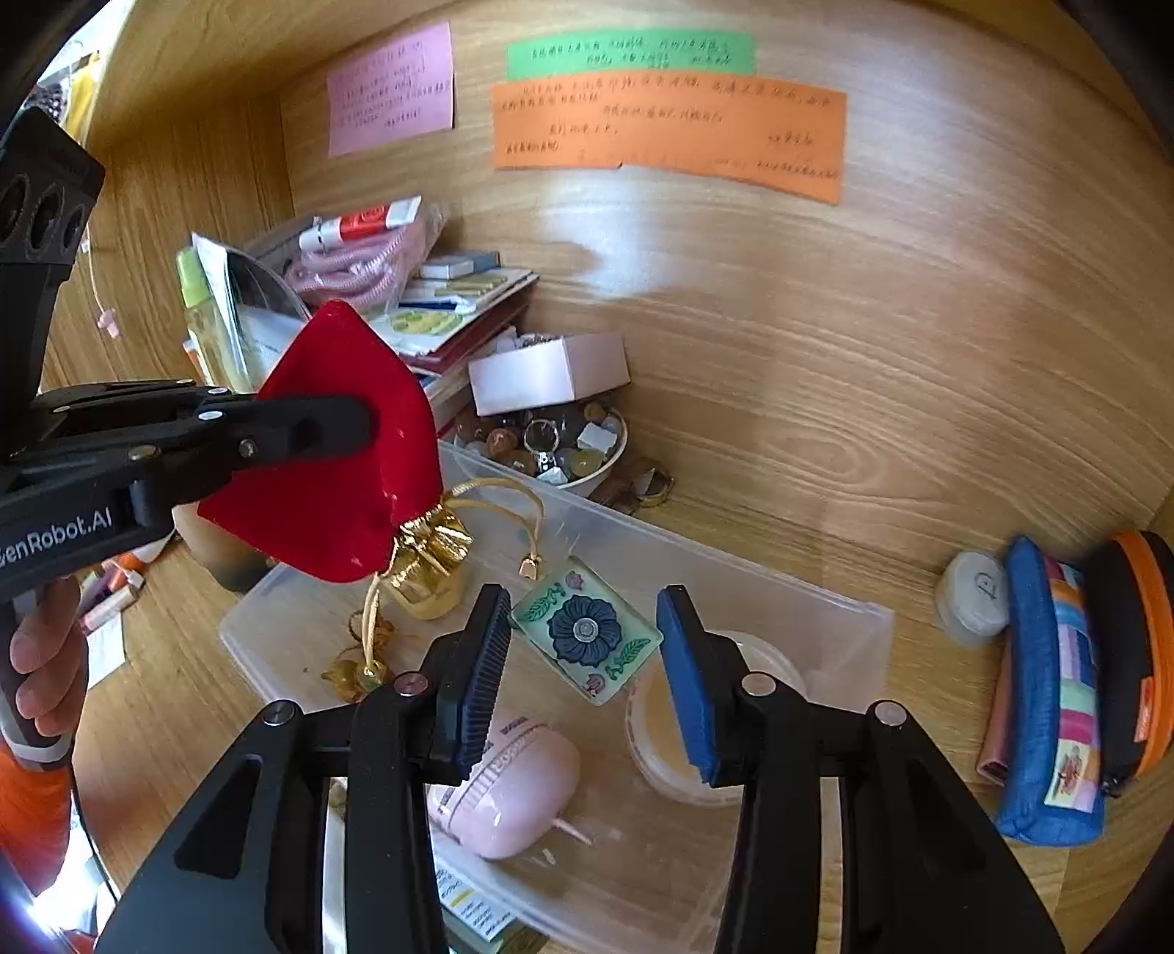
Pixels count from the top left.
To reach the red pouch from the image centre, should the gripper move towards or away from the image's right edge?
Away from
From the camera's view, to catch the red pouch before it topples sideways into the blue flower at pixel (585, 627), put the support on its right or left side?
Right
